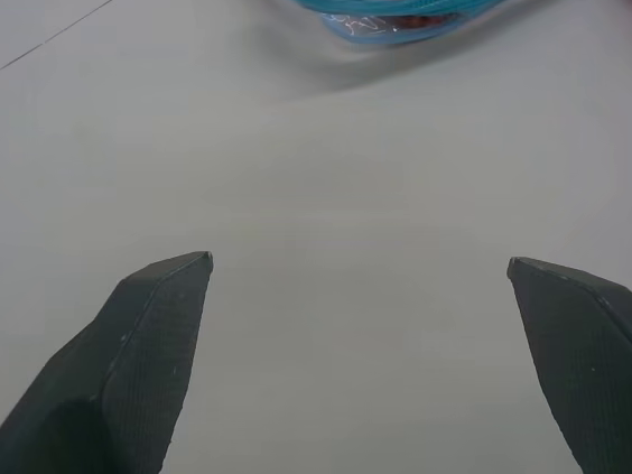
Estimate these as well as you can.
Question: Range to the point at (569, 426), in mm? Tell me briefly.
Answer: The point at (569, 426) sits 73 mm from the camera.

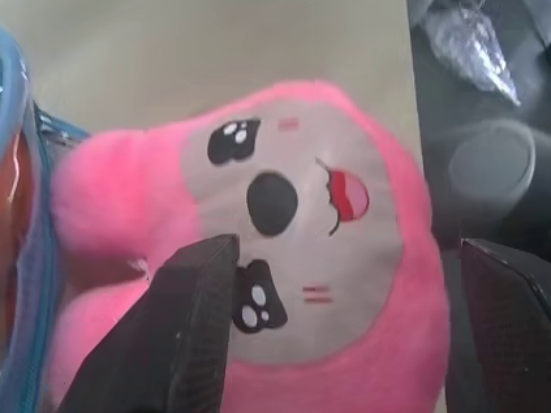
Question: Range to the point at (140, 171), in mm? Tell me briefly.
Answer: The point at (140, 171) sits 129 mm from the camera.

